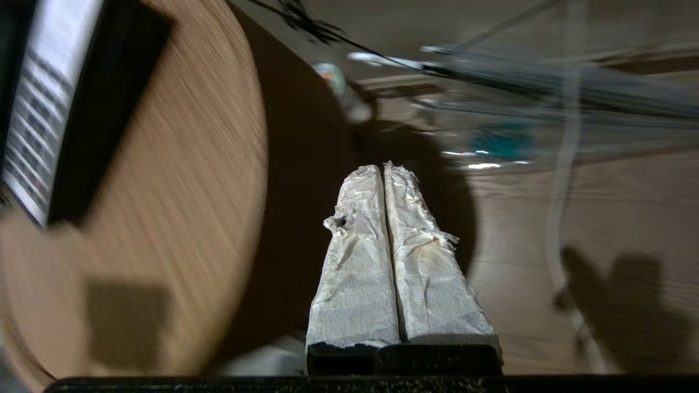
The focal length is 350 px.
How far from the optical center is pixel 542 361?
687 mm

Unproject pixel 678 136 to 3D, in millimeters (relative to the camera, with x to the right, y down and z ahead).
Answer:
(531, -104, 558)

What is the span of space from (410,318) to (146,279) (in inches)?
10.70

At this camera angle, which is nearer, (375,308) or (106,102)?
(375,308)

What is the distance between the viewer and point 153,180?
285mm

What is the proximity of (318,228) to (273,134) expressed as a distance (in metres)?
0.093

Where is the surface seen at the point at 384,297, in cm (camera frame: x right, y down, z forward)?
(0.7, 2.1, 7.5)

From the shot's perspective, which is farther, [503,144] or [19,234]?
[503,144]

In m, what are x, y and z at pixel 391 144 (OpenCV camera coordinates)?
(0.095, -0.129, 0.815)

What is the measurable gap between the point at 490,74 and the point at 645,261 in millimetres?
430

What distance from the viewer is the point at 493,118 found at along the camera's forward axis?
59.5cm

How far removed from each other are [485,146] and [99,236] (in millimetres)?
585

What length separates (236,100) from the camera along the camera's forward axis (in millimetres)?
253

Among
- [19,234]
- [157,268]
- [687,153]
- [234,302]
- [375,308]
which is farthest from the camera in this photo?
[687,153]

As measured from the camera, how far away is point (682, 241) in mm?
586

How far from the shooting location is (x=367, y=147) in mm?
845

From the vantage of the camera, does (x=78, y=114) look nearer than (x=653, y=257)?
Yes

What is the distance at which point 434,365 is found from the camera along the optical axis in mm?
63

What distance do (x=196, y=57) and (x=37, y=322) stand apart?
30.3cm

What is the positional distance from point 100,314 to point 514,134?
24.38 inches

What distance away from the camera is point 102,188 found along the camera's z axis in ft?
1.026

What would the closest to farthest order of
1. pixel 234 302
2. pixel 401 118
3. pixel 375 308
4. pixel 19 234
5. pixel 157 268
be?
pixel 375 308 → pixel 234 302 → pixel 157 268 → pixel 19 234 → pixel 401 118

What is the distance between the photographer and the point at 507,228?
707 mm
